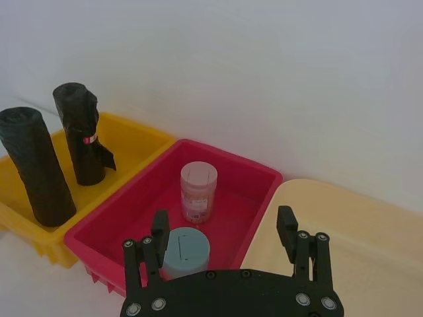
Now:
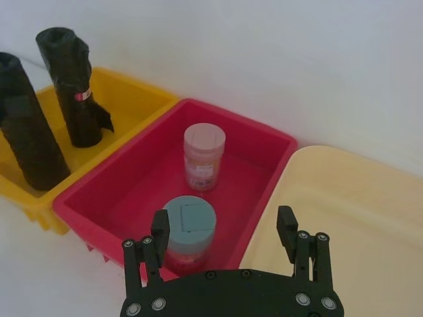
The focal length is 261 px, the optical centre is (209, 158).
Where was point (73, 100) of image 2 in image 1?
[81, 143]
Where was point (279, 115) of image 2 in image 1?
[265, 153]
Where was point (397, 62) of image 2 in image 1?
[358, 108]
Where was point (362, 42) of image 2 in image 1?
[328, 92]
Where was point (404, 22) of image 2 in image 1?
[358, 77]
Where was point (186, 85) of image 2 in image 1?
[182, 127]
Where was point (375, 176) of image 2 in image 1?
[353, 204]
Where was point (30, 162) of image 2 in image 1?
[42, 201]
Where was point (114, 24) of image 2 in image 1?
[118, 76]
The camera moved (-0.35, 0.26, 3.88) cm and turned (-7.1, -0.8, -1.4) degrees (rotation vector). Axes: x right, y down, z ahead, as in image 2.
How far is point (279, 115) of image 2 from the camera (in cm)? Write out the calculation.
Match in image 1: (265, 153)
Lens distortion: small
Corrected for the turn = (265, 153) rotated by (7.1, 0.8, 1.4) degrees = (270, 122)
Disparity in x = 270 - 279 = -9 px, too small to triangulate
Depth by eye ≈ 35.2 cm
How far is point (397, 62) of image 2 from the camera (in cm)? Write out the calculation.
Match in image 1: (358, 108)
Lens distortion: small
Corrected for the turn = (358, 108) rotated by (7.1, 0.8, 1.4) degrees = (369, 77)
Disparity in x = 369 - 397 = -28 px
Pixels from centre = 369 - 209 = 160 px
Depth = (focal length · move right - pixels from centre · move ahead) / disparity = (261 · (-0.35) - 160 · 3.88) / (-28) = (-91.35 - 620.8) / (-28) = -712.15 / (-28) = 25.4 cm
